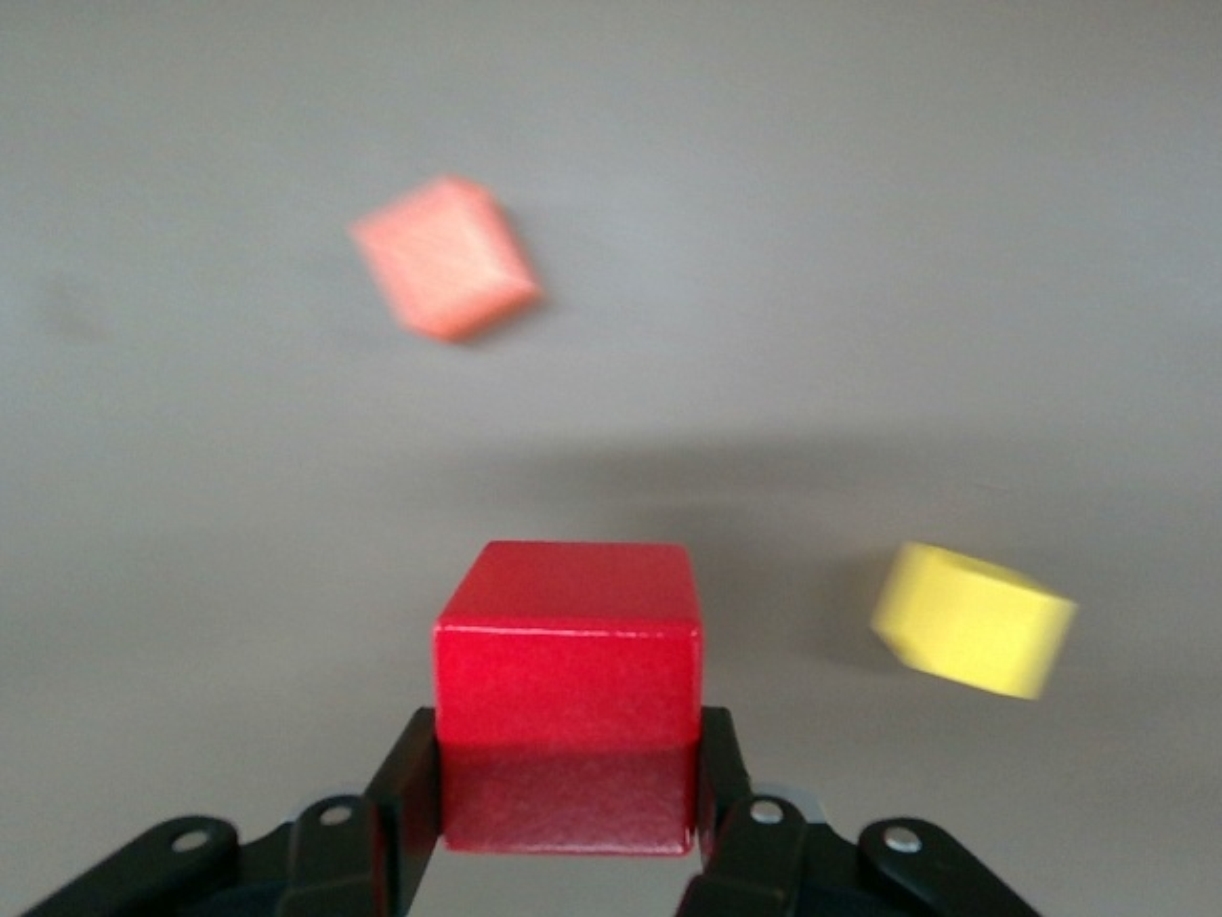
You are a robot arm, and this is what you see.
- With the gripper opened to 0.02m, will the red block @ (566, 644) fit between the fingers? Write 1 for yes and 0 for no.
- 0
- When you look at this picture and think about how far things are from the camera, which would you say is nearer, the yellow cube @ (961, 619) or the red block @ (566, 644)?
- The red block.
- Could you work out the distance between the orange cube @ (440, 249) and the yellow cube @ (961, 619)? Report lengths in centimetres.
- It comes to 27.9cm.
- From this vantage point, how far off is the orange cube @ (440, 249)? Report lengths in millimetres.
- About 301mm.
